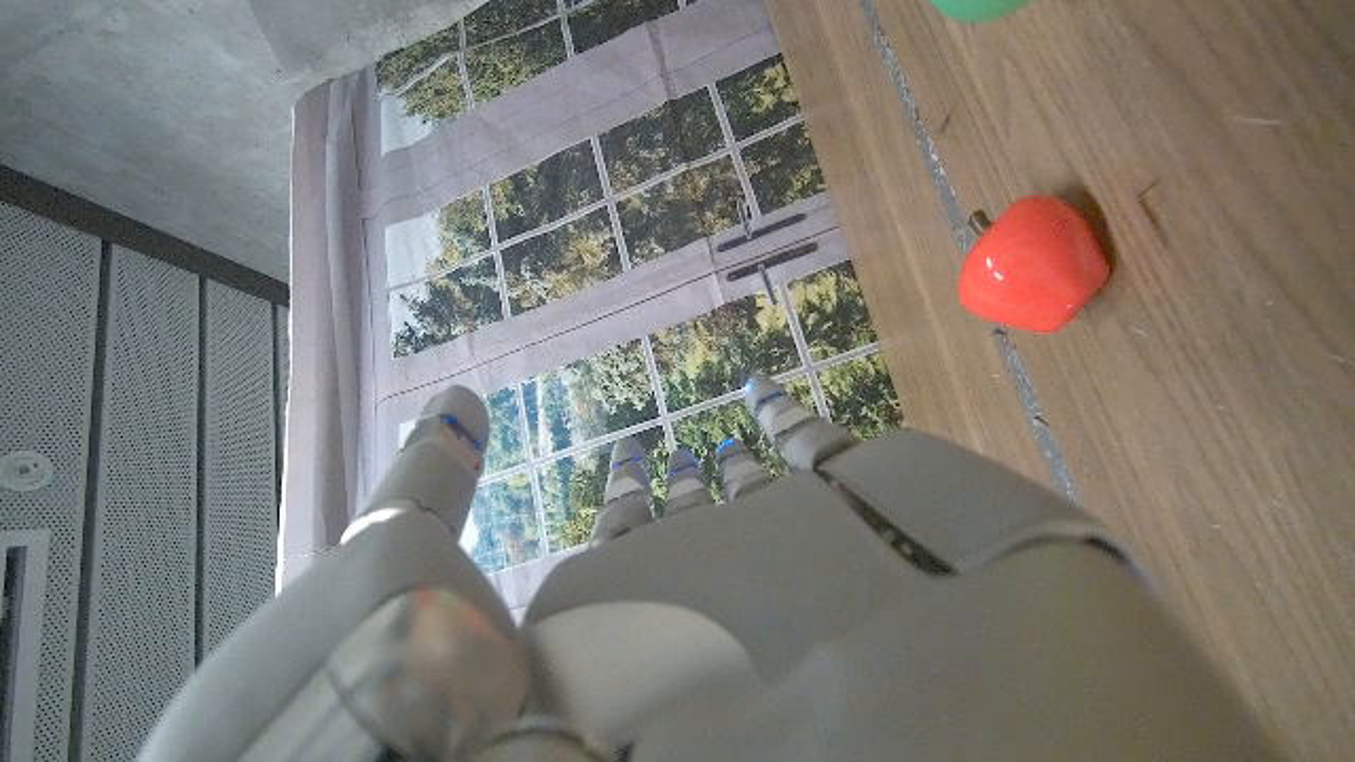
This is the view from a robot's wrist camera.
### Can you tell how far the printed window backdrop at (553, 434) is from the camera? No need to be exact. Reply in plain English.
I'd estimate 26 inches.

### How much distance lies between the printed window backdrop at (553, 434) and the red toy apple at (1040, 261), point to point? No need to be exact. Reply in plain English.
Somewhere around 22 inches.

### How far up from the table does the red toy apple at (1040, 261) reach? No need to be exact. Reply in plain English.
It stands 2 inches high.

